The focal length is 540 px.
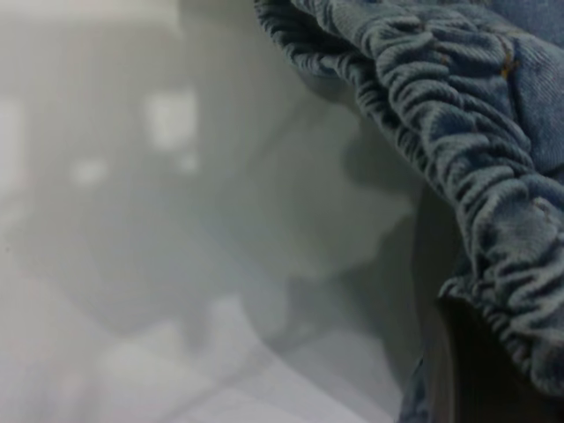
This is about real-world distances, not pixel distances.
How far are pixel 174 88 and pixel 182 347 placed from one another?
114 millimetres

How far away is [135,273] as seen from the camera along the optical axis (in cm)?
23.1

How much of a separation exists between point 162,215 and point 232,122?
50 millimetres

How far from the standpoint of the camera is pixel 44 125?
207 millimetres

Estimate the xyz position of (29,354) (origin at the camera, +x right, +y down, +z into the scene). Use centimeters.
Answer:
(-10.6, 5.6, 22.3)

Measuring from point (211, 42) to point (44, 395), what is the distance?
16.2 cm

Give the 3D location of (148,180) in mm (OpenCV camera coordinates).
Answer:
(-58, -16, 225)

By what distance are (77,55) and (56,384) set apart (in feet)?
0.44

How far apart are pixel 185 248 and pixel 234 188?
3.4 cm

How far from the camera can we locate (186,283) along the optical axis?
0.24 meters

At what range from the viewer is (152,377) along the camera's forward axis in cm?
24.3

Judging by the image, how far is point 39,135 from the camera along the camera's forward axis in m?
0.21

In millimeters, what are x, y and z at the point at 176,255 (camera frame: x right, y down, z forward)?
(-48, 16, 235)

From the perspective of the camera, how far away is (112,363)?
0.771 ft

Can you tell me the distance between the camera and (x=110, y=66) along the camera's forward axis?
0.21 meters

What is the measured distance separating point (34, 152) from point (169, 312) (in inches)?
3.39

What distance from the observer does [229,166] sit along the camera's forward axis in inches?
9.25

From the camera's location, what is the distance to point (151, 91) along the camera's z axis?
218 millimetres
